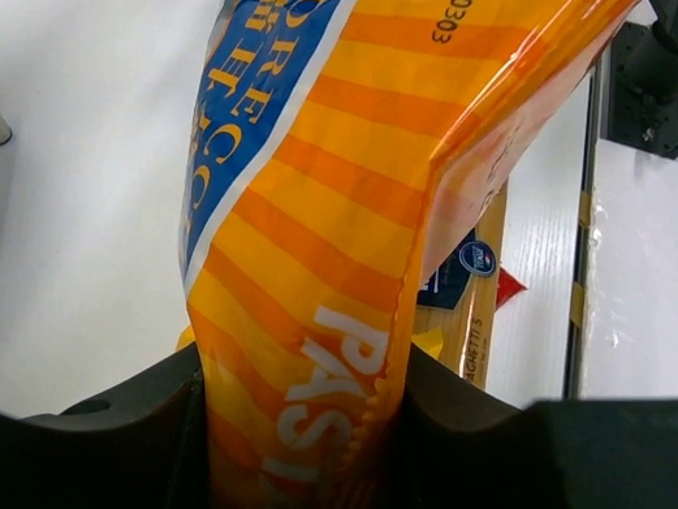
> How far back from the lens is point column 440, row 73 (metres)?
0.082 m
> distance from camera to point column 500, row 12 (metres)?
0.081 m
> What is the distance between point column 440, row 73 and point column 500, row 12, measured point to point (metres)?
0.013 m
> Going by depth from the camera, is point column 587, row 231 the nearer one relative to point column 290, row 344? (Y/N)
N
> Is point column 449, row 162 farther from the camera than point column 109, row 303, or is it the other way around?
point column 109, row 303
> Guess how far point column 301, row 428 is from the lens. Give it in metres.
0.082 m
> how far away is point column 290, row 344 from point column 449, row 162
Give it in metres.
0.037 m
